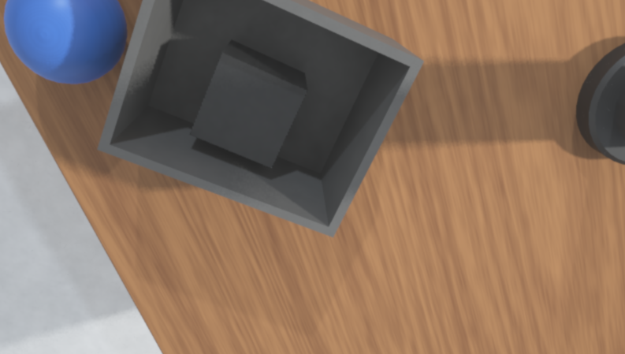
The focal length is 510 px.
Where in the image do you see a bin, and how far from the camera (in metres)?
(322,124), 0.367 metres

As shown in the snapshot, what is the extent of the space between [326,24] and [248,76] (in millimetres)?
61

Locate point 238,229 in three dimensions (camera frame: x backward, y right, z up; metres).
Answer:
(-0.400, -0.058, -0.041)

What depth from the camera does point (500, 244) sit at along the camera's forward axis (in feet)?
1.365

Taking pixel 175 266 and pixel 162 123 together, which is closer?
pixel 162 123

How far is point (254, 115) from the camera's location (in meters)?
0.307

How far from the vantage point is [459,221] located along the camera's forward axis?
406 millimetres

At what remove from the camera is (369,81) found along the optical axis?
34.4cm

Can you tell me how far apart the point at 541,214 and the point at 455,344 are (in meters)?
0.137

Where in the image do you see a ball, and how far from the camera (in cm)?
(66, 30), 27.6 cm

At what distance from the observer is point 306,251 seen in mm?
411

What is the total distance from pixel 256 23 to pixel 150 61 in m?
0.076

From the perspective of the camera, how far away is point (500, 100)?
37.0cm

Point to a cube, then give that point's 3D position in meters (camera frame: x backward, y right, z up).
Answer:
[250, 104], at (-0.304, -0.037, 0.043)

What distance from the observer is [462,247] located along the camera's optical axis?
0.415m

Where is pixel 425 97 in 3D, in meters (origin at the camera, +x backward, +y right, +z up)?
(-0.366, 0.081, 0.057)

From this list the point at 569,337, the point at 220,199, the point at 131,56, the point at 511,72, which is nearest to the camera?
the point at 131,56

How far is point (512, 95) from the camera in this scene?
14.51 inches

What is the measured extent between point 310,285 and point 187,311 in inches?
4.18

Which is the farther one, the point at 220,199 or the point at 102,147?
the point at 220,199
